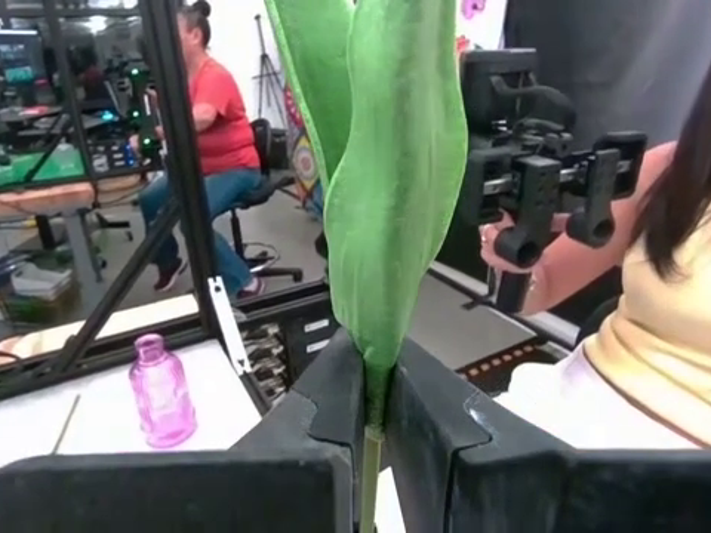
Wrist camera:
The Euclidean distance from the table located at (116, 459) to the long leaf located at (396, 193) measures 6 centimeters.
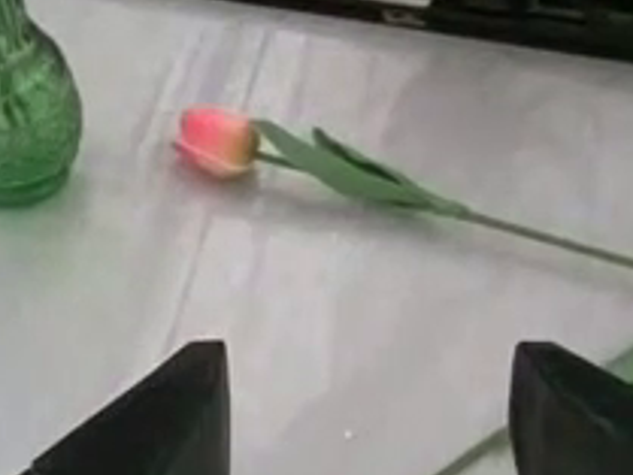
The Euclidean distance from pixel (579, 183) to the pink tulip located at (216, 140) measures 20 centimeters.
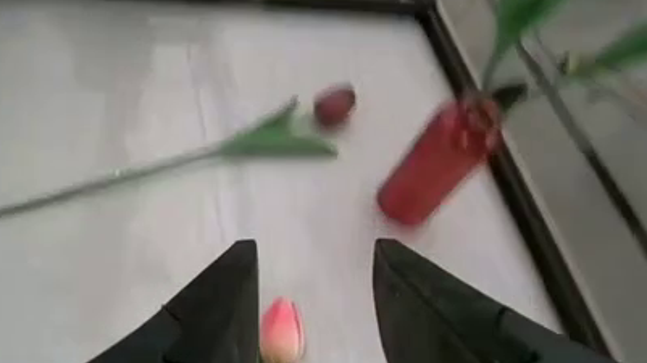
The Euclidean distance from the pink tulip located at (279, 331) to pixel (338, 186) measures 17 centimeters.
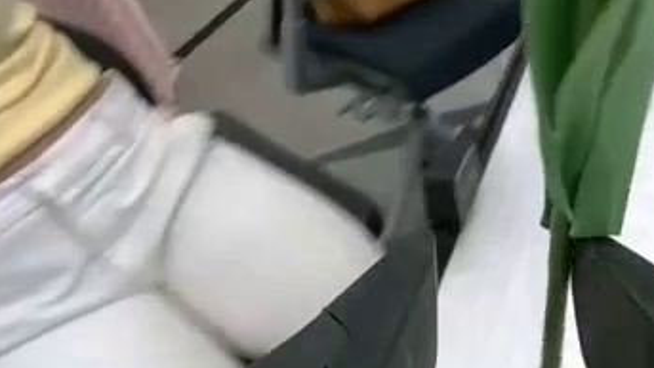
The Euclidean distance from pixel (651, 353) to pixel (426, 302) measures 3 centimeters.
